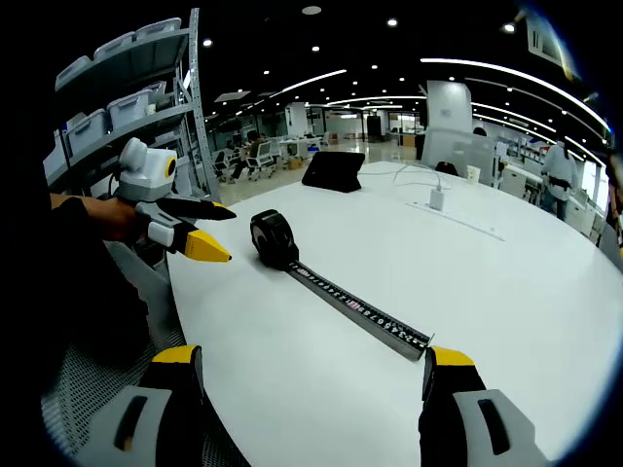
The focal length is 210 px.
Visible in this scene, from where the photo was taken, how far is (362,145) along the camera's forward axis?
444.6cm

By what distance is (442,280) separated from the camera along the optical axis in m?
0.266

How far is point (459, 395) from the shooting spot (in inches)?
2.04

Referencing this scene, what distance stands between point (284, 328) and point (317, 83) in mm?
5724

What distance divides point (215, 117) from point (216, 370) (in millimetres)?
6156

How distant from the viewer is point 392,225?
16.54 inches

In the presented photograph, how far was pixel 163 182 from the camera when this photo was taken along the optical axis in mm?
192

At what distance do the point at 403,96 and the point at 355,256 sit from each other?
19.007 ft

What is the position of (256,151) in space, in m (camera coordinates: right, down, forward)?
(-1.282, -2.156, 4.115)

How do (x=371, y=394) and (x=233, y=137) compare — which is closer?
(x=371, y=394)

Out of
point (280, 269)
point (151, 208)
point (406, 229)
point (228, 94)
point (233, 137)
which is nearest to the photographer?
point (151, 208)

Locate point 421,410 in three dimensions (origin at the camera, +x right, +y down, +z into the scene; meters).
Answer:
(0.099, 0.150, 0.126)

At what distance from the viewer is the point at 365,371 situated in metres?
0.175

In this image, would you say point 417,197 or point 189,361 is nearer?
point 189,361

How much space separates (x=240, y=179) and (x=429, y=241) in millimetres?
4398

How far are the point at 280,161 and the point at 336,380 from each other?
15.833 ft

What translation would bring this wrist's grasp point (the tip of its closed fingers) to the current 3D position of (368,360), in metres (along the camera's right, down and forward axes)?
(0.052, 0.054, 0.060)

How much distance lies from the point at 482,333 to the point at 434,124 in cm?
534.6

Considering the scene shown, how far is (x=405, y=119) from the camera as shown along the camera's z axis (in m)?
4.201

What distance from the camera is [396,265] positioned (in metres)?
0.309

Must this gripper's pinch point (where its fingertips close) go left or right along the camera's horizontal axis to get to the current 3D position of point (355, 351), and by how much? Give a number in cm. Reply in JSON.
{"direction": "right", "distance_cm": 4.0}

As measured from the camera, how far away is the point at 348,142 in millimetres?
4640

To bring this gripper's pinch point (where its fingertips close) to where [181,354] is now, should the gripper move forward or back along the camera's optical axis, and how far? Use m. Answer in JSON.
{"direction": "back", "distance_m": 0.046}

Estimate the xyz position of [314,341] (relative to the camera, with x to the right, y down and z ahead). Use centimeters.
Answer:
(0.1, 10.4, 21.3)

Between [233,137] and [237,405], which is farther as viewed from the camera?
[233,137]

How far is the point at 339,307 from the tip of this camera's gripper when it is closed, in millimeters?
125

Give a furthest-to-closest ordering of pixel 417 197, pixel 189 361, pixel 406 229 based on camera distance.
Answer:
pixel 417 197 > pixel 406 229 > pixel 189 361
